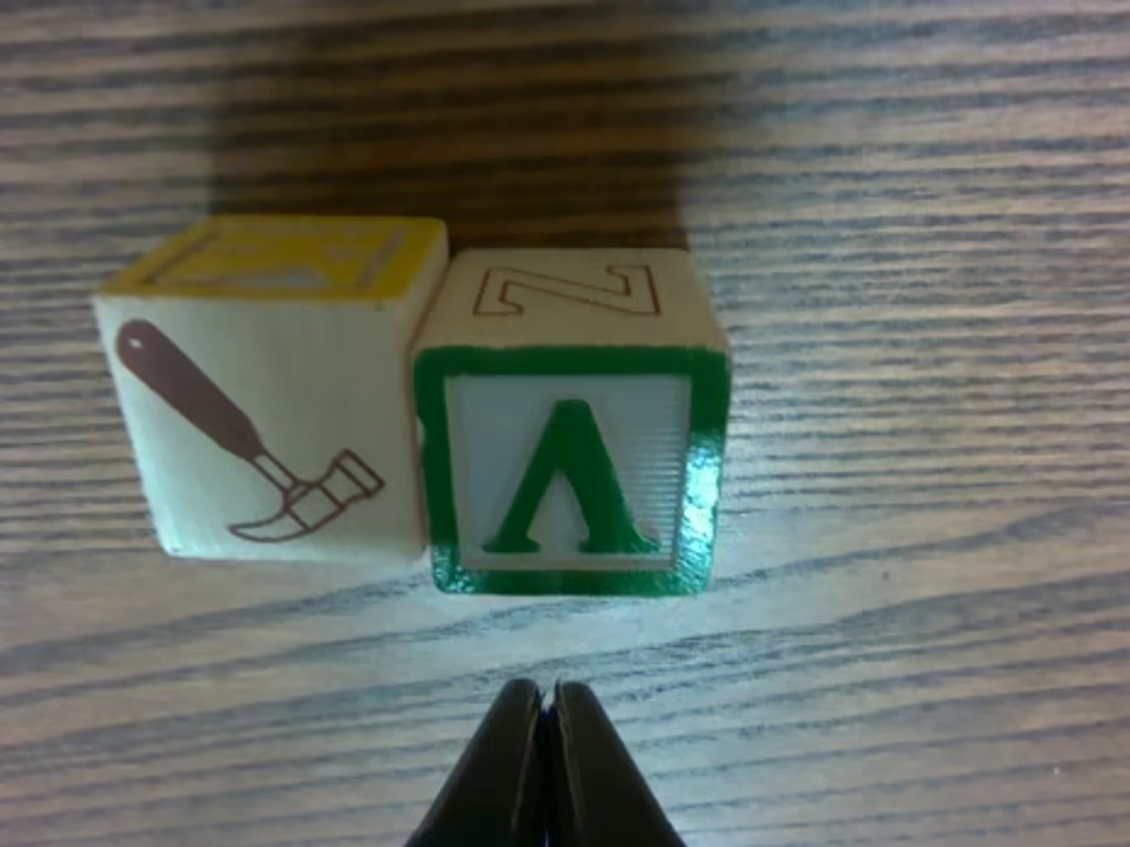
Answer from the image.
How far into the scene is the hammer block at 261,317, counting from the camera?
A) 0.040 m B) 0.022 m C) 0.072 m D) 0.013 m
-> C
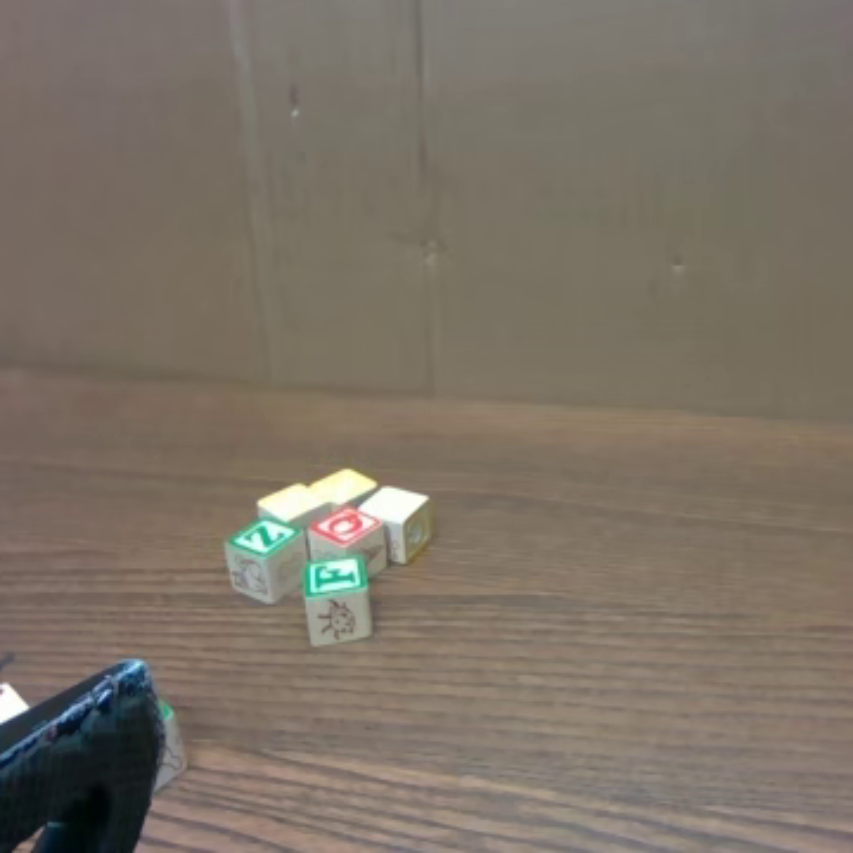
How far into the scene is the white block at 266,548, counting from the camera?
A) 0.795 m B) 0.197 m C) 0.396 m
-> C
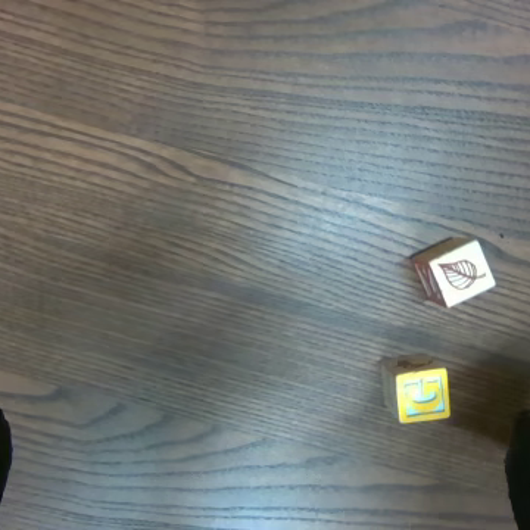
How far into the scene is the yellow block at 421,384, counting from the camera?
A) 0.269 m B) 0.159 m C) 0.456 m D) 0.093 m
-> A
